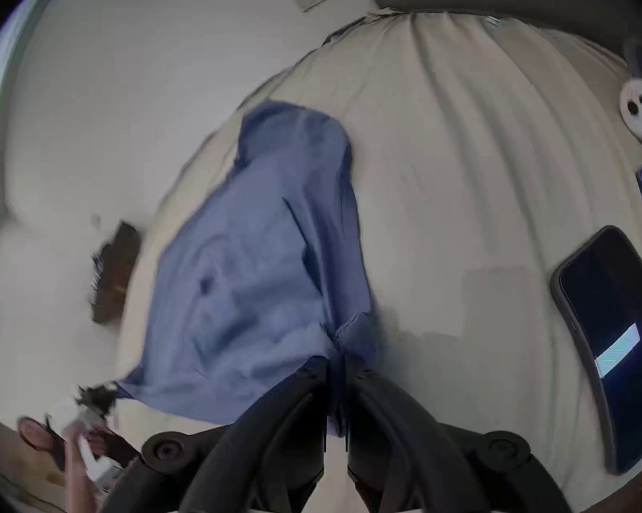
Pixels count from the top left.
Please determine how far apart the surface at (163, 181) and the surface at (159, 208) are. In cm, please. That's roughly 19.0 centimeters.
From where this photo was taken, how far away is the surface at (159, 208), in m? 1.341 meters.
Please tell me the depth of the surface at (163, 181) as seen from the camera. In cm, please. 130.1 centimeters.
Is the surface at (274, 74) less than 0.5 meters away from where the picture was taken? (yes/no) No
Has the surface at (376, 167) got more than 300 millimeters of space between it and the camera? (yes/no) No
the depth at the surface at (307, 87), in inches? Approximately 18.9 inches.
